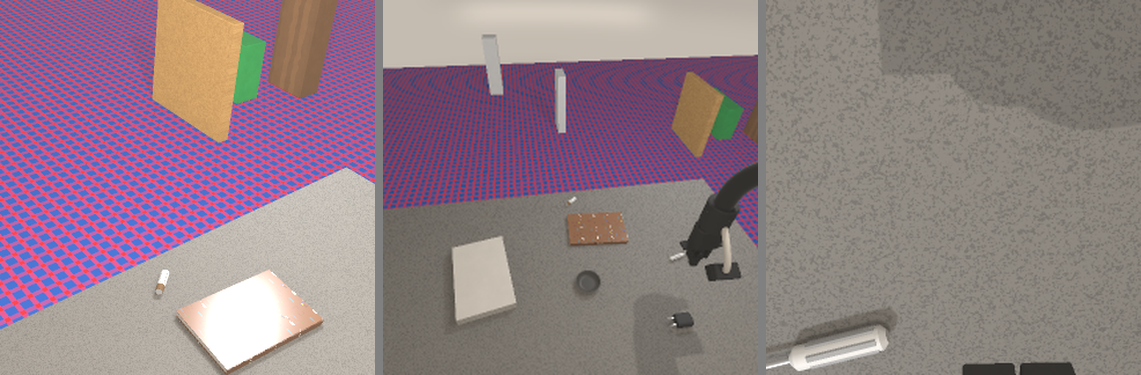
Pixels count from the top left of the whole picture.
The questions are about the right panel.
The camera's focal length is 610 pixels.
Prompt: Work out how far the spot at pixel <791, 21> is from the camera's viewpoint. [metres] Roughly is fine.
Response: about 0.24 metres

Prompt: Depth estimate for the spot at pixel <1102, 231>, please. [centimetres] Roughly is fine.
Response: about 29 centimetres

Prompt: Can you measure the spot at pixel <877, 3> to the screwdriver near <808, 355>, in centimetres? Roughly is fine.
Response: about 17 centimetres

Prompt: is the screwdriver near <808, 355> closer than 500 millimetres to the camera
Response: yes

